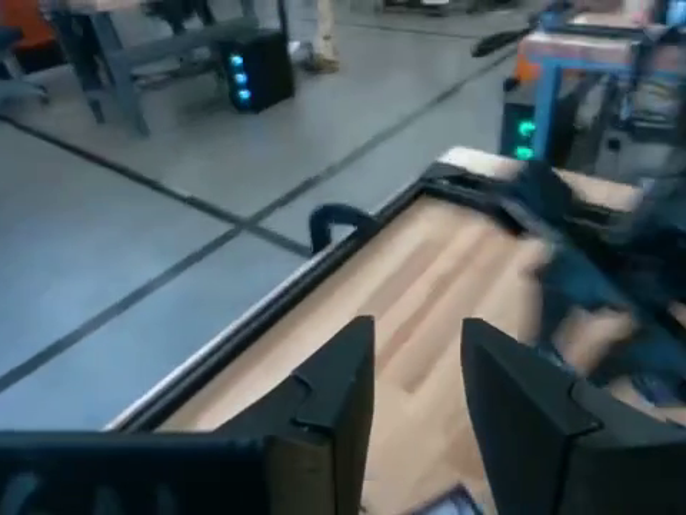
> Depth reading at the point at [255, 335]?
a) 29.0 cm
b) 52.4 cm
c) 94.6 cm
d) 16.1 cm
b)
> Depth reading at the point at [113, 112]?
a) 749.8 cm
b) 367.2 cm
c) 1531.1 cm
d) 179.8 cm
b)
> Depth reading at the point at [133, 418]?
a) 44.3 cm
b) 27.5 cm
a)
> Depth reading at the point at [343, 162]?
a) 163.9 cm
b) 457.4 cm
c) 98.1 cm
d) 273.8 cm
d)
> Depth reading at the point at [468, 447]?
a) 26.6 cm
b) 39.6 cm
b)
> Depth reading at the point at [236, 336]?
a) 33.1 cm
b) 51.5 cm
b)
